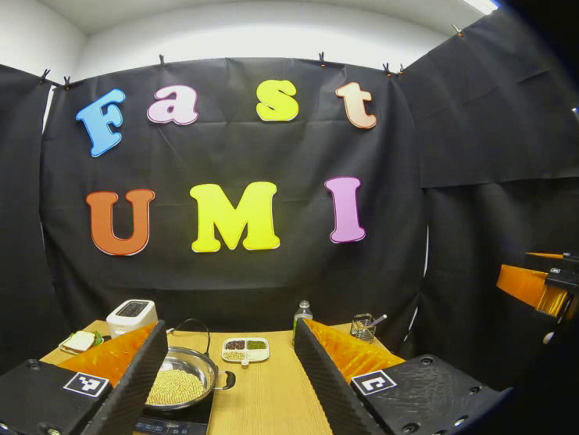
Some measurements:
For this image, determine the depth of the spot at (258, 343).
761 millimetres
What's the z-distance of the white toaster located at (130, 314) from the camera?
636 millimetres
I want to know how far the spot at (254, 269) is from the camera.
970 millimetres
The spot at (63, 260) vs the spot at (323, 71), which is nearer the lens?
the spot at (63, 260)
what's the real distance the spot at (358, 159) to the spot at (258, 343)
920 millimetres
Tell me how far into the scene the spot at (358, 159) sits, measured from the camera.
1053 millimetres
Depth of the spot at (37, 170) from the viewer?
662 millimetres
